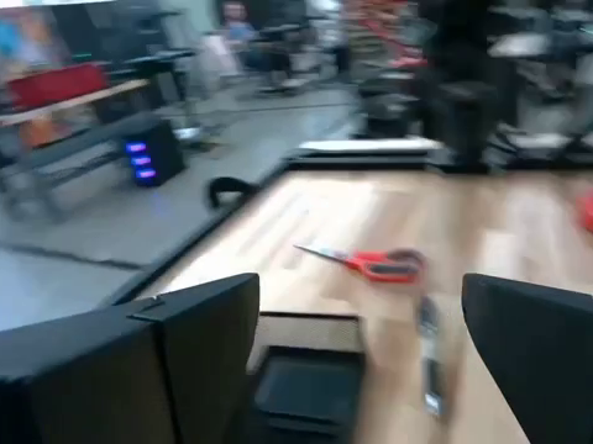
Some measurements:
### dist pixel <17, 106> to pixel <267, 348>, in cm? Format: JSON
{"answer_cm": 356.8}

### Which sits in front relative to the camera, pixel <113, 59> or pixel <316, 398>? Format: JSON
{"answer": "pixel <316, 398>"}

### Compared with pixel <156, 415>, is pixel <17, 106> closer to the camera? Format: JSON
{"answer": false}

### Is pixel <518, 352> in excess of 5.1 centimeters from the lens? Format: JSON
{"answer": true}

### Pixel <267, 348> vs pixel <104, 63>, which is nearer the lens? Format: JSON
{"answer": "pixel <267, 348>"}

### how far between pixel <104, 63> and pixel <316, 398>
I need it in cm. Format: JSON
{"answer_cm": 421.4}

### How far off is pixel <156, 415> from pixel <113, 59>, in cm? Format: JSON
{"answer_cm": 445.1}

